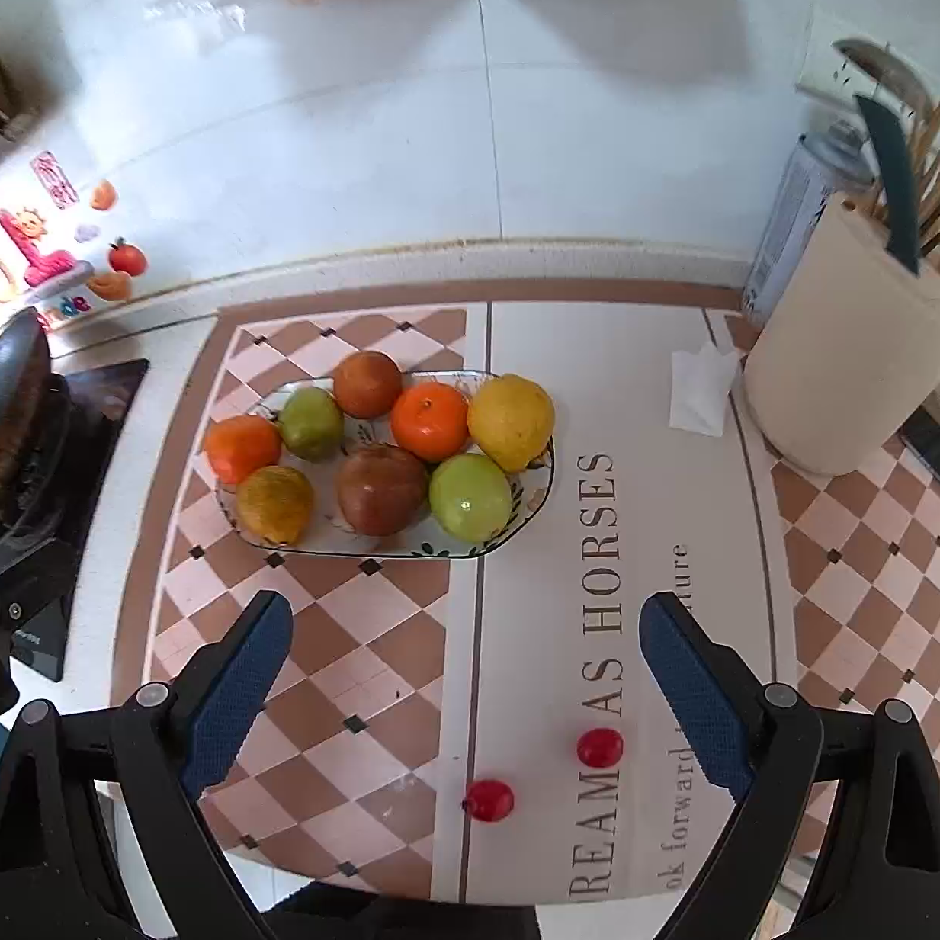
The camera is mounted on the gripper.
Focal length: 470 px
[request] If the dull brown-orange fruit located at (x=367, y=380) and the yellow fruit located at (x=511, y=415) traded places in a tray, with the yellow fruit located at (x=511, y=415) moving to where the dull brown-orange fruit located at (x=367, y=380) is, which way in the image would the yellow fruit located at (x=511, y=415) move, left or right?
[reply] left
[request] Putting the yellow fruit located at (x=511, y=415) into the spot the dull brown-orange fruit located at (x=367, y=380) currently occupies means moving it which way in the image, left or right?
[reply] left
